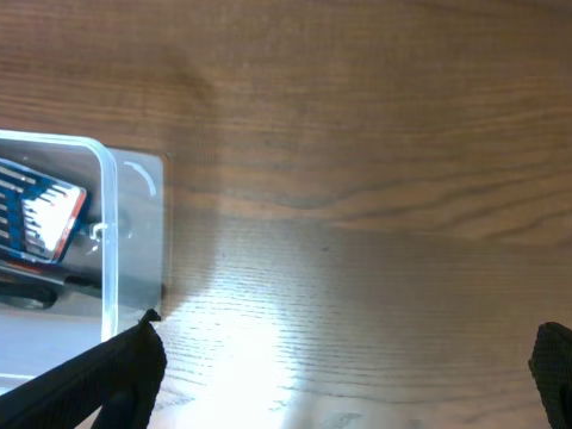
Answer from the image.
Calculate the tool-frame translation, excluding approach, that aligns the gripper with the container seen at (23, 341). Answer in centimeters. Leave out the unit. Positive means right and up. (-31.4, -19.7)
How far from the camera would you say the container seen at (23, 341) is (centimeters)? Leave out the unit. 37.2
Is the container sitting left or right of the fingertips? left
